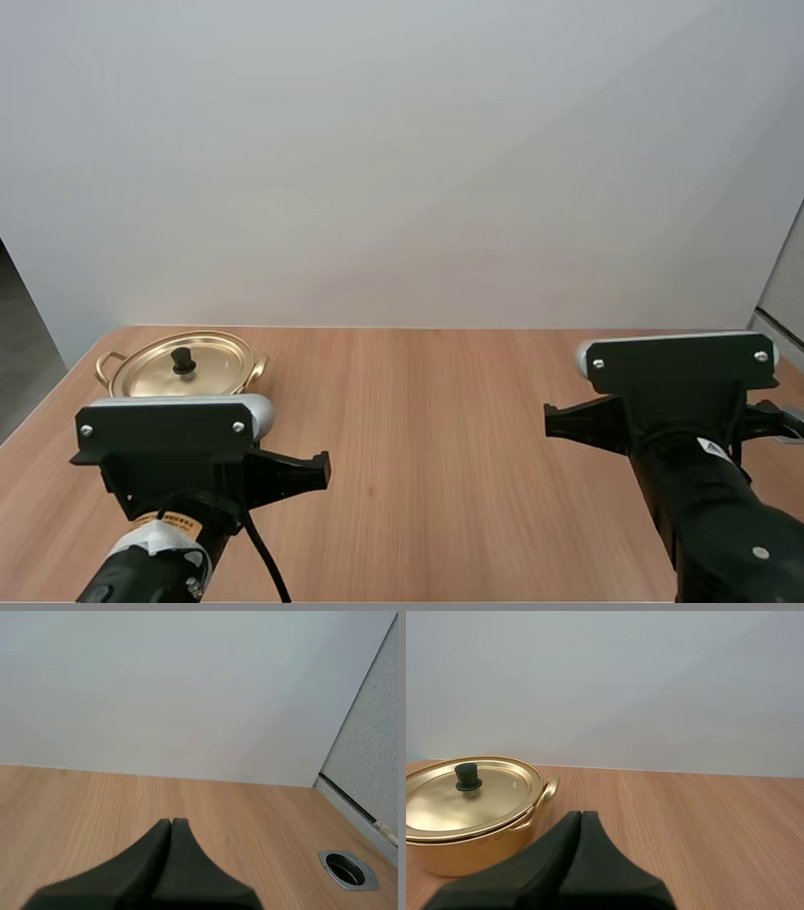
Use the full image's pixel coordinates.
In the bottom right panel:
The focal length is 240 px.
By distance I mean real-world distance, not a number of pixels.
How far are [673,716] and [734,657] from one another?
14.5cm

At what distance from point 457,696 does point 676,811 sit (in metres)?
0.429

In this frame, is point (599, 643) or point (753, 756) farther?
point (753, 756)

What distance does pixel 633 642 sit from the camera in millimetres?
405

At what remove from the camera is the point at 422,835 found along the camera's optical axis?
0.208 meters

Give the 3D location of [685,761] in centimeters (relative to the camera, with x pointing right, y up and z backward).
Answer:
(15.9, -0.3, -51.1)

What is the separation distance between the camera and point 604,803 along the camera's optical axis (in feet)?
1.302

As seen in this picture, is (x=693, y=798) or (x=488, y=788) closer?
(x=488, y=788)

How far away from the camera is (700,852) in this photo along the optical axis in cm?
31.8

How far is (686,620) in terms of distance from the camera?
39.6 centimetres

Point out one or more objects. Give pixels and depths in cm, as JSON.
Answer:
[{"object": "pot", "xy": [468, 810], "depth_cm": 24.2}]

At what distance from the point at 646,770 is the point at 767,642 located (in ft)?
1.040

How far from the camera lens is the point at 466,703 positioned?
43.3cm

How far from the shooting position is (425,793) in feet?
0.862

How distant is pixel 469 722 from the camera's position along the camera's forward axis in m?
0.449

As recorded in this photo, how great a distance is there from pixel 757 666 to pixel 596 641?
29.3 centimetres

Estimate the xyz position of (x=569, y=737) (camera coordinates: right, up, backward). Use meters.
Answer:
(-0.078, 0.044, -0.473)

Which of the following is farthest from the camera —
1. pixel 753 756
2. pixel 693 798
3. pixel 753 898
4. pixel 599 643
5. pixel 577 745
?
pixel 753 756
